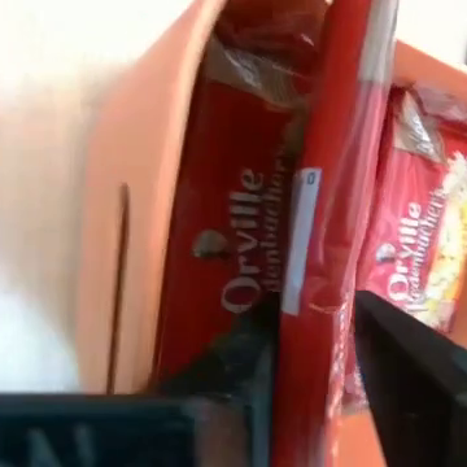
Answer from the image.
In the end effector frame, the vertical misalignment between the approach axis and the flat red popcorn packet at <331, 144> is 0.043 m up.
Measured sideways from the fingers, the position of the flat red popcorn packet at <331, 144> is 0.001 m to the right.
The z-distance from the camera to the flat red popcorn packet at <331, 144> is 0.086 m.
